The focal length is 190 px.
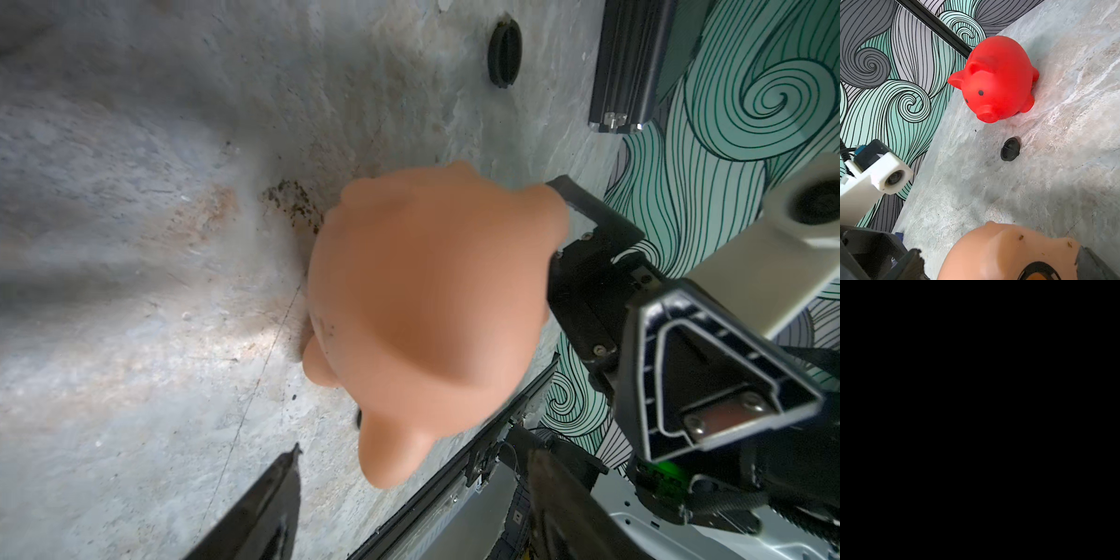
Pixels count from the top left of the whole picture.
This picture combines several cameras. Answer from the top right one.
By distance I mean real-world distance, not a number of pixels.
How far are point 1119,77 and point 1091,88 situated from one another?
30 millimetres

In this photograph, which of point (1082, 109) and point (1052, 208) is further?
point (1082, 109)

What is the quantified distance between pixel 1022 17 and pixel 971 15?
0.17 m

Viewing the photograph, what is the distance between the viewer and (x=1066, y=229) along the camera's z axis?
17.7 cm

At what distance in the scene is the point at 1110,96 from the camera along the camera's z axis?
203 millimetres

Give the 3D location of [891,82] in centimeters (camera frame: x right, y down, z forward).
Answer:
(-27.6, -17.0, 64.2)

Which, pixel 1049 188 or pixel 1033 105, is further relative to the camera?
pixel 1033 105

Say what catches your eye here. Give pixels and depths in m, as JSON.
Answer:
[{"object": "red piggy bank", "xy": [996, 79], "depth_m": 0.260}]

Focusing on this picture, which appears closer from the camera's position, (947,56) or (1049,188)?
(1049,188)

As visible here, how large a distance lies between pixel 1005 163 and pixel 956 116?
0.942 feet

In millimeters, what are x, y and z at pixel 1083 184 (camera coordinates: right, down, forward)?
(103, 41, 184)

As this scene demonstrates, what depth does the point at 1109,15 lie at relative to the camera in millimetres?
256

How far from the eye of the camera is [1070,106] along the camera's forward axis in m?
0.24

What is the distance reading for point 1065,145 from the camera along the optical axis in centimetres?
22.1

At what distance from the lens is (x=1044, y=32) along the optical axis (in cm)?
37.4

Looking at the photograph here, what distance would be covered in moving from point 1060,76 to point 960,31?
497 millimetres

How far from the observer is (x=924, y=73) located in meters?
0.69

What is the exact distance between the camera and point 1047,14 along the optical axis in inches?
15.81
